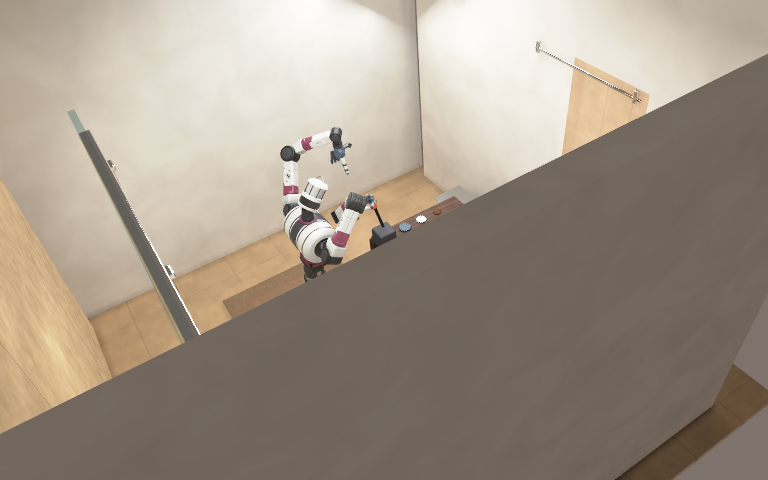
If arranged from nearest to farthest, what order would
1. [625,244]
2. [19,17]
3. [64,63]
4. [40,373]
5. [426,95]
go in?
[625,244] < [40,373] < [19,17] < [64,63] < [426,95]

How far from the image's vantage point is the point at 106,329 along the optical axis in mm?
4924

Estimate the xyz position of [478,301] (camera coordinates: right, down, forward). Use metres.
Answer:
(0.267, 0.174, 1.813)

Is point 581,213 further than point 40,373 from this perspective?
No

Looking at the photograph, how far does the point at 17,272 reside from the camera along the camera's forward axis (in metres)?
2.963

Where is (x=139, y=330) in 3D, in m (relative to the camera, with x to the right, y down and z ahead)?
(-1.862, 0.689, 4.890)

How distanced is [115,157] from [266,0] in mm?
1490

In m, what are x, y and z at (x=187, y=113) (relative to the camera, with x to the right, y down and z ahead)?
(-1.381, -0.889, 4.514)

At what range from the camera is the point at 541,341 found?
7.157 ft

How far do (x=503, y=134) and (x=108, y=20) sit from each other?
2.698 m

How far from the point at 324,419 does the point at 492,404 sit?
29.99 inches

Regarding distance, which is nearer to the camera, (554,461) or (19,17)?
(554,461)

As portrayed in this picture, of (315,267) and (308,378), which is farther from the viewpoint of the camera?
(315,267)

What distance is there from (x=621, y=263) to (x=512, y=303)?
0.504 metres

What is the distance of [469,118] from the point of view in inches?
193.92

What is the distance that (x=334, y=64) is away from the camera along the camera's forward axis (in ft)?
16.229

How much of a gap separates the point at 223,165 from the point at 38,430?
3.735 meters

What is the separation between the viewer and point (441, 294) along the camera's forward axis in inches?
66.61

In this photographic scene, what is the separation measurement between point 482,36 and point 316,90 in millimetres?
1369

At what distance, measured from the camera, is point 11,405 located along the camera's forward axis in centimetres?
186.2

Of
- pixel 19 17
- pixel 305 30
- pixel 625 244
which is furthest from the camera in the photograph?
pixel 305 30

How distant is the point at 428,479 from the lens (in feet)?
7.591

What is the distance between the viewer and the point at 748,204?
2502mm
